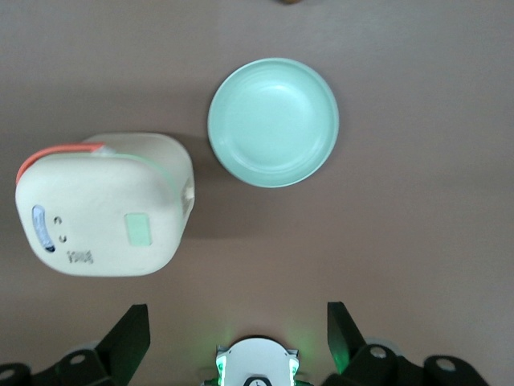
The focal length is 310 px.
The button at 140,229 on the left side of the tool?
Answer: Yes
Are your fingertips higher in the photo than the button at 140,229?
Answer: No
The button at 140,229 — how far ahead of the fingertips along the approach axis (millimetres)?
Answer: 211
